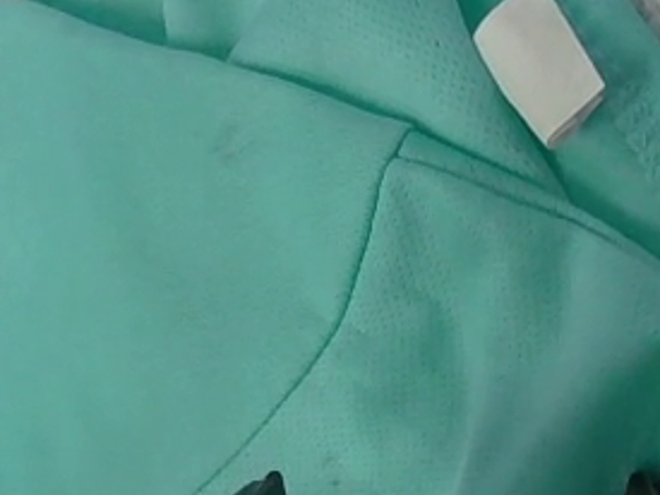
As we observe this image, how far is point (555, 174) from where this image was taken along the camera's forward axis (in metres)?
0.15

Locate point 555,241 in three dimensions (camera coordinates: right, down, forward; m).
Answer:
(0.036, -0.001, 0.146)

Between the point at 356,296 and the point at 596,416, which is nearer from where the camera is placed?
the point at 596,416

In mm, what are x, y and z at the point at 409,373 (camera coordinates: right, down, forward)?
(14, 22, 164)

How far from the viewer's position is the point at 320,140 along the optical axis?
0.18 meters

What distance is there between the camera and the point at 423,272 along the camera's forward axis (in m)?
0.16

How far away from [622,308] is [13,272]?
6.34 inches

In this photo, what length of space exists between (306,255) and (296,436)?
1.38 inches

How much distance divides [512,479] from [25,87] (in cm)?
15.2

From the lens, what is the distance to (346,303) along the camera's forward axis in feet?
0.57

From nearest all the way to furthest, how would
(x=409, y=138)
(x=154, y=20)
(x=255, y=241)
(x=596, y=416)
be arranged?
(x=596, y=416) < (x=409, y=138) < (x=255, y=241) < (x=154, y=20)

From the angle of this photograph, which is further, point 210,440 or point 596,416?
point 210,440

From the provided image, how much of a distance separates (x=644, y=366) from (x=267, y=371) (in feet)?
0.26

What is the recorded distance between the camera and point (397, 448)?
0.17m

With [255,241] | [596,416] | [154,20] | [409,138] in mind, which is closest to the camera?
[596,416]

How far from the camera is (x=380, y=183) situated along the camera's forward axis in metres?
0.17

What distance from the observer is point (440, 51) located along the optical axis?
0.529 ft

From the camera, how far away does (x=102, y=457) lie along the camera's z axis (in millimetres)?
223

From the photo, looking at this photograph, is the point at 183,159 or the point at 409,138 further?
the point at 183,159

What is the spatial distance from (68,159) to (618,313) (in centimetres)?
13.9

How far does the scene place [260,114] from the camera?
0.613ft

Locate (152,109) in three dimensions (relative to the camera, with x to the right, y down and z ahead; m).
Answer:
(-0.036, -0.028, 0.208)
